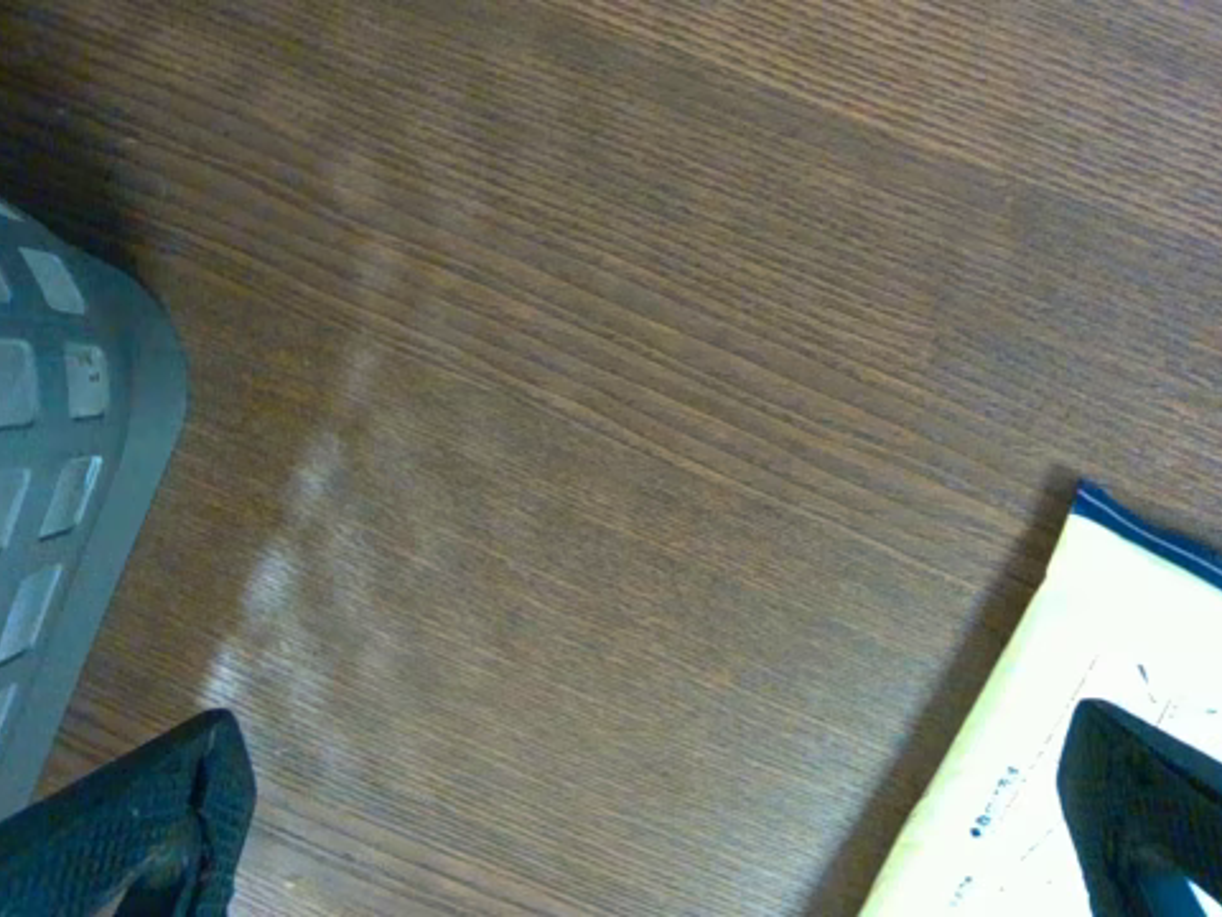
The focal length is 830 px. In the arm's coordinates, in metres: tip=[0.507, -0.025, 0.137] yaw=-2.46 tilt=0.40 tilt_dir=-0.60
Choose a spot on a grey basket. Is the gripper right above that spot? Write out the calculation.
Grey basket: at (11, 345)
Going straight down, the gripper lands at: (716, 541)
Error right in the picture ≈ -0.148 m
Error up in the picture ≈ 0.051 m
Picture right, in the arm's axes = (cos(yaw), sin(yaw)) = (cos(-2.46), sin(-2.46)) = (-0.777, -0.630)
Picture up, in the arm's axes = (-sin(yaw), cos(yaw)) = (0.630, -0.777)
Move = error right · picture right + error up · picture up = -0.148 · (-0.777, -0.630) + 0.051 · (0.630, -0.777) = (0.147, 0.054) m
Goal = tip + move = (0.507, -0.025) + (0.147, 0.054) = (0.654, 0.029) m
Distance to move = √(0.147² + 0.054²) = 0.157 m
Lined up (within 0.02 m)? 0.157 ≥ 0.02, so no
